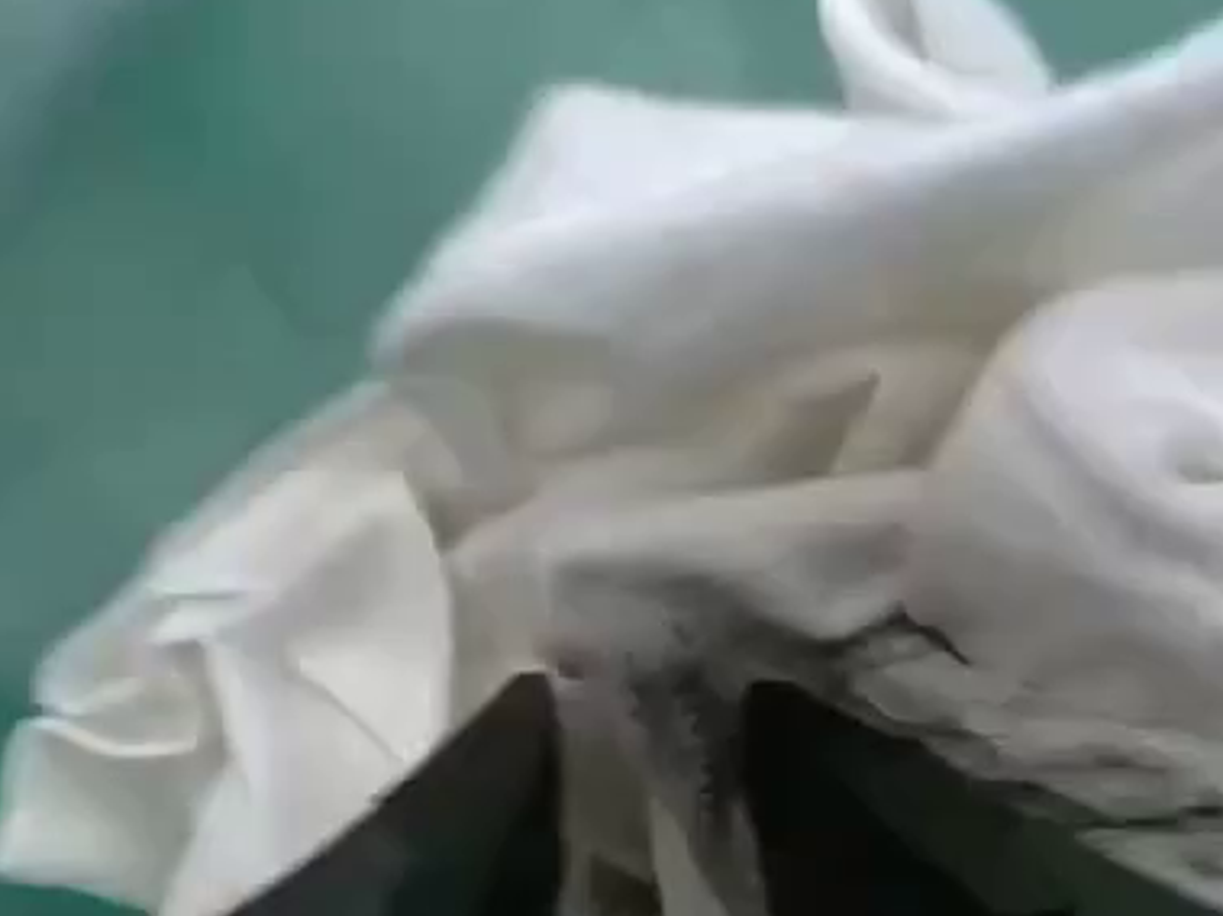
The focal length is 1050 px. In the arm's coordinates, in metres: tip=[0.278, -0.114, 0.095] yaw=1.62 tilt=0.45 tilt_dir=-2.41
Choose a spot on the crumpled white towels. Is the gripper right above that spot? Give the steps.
Crumpled white towels: at (943, 507)
Spot straight below the gripper: (670, 717)
Gap right in the picture ≈ 0.026 m
Gap up in the picture ≈ 0.022 m
Picture right, in the arm's axes = (cos(yaw), sin(yaw)) = (cos(1.62), sin(1.62)) = (-0.049, 0.999)
Picture up, in the arm's axes = (-sin(yaw), cos(yaw)) = (-0.999, -0.049)
Move = gap right × picture right + gap up × picture up = 0.026 × (-0.049, 0.999) + 0.022 × (-0.999, -0.049) = (-0.023, 0.025) m
Target = tip + move = (0.278, -0.114) + (-0.023, 0.025) = (0.255, -0.089) m
Length of the move = √((-0.023)² + 0.025²) = 0.034 m
Lined up (within 0.02 m)? 0.034 ≥ 0.02, so no
